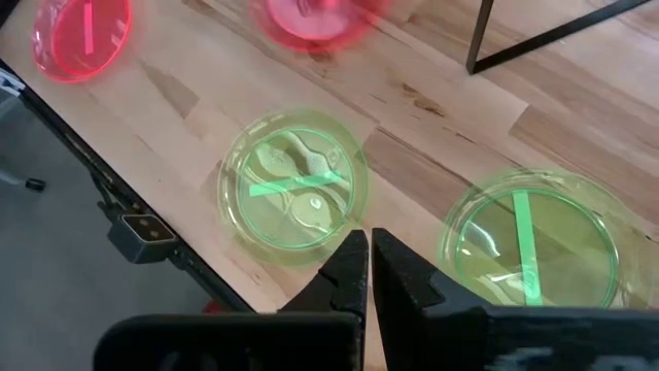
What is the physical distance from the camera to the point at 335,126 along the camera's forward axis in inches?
13.48

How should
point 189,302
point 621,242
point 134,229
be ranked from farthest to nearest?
point 189,302, point 134,229, point 621,242

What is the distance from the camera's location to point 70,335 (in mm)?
1385

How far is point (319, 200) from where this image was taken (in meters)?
0.336

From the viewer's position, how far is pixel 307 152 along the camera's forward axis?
0.346m

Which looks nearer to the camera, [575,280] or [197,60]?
[575,280]

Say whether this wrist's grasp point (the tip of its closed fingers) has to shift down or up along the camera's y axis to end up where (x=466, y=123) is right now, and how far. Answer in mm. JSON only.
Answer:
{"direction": "up", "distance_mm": 78}

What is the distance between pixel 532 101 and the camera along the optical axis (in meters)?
0.300

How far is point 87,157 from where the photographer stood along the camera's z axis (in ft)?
1.364

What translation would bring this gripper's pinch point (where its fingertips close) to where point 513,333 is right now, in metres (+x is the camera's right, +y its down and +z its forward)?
(0.008, -0.003, -0.074)

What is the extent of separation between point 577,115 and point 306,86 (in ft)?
0.837

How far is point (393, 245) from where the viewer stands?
3.53 inches

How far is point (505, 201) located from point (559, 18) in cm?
17.7

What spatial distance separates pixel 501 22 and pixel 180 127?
357mm

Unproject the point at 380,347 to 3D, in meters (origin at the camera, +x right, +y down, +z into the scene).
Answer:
(0.041, 0.146, 0.302)

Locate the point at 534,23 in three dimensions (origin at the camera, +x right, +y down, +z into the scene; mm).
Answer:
(185, -152, 309)

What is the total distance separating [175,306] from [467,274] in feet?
4.224

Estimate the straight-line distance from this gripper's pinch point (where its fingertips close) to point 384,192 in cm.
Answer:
21.6

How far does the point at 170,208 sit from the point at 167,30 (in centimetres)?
22.2

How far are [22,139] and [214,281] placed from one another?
190.4cm

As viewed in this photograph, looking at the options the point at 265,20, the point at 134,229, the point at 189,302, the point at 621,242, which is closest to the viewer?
the point at 621,242

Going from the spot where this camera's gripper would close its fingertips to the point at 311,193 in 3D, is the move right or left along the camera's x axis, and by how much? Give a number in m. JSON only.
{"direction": "left", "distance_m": 0.035}

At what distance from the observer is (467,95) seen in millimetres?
315

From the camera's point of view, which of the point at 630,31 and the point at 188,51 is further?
the point at 188,51

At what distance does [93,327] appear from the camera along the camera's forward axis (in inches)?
53.63

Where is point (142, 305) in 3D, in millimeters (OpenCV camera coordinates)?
(-767, 471, 1317)

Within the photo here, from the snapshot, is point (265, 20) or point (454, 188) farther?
point (265, 20)
